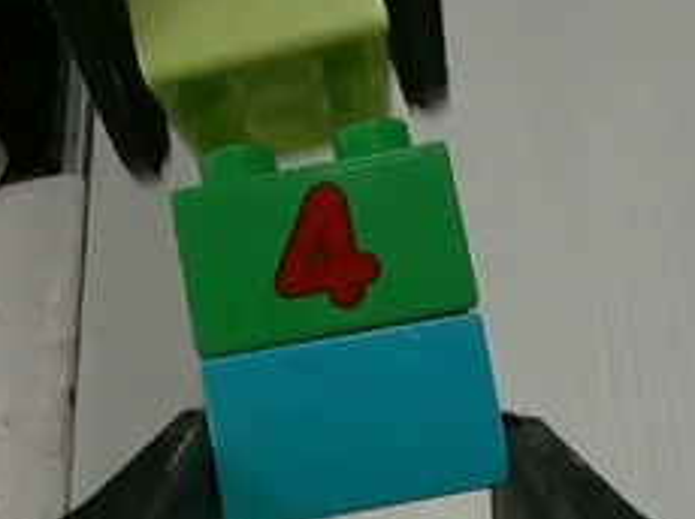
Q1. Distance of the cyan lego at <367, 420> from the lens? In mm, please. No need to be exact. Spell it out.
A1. One hundred thirty-one millimetres

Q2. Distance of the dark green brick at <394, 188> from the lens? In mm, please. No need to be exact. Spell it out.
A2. One hundred thirty-four millimetres

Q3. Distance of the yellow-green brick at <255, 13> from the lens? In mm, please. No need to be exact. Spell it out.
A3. One hundred forty-nine millimetres

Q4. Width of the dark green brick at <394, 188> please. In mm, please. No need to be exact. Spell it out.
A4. Nineteen millimetres

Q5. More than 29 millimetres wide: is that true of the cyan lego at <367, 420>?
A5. No

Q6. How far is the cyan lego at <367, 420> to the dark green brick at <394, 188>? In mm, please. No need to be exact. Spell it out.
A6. Twenty-six millimetres

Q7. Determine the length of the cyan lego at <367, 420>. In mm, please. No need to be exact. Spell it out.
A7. Thirty-one millimetres

